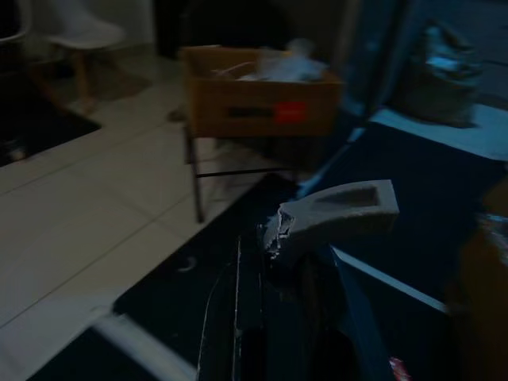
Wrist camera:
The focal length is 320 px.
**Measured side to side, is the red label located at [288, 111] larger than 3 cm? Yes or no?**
Yes.

